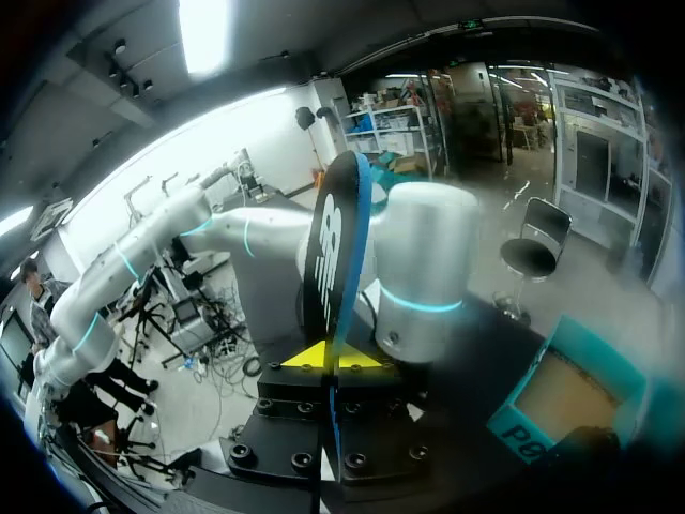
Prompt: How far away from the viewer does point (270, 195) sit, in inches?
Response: I'd say 100.1in.

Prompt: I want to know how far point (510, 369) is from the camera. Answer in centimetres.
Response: Around 40.4cm.

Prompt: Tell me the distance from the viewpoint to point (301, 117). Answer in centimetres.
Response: 393.7cm or so.

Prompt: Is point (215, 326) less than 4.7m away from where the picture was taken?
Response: Yes.

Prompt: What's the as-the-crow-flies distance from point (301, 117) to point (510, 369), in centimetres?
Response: I'd say 489.8cm.

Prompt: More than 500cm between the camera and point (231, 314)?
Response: No.

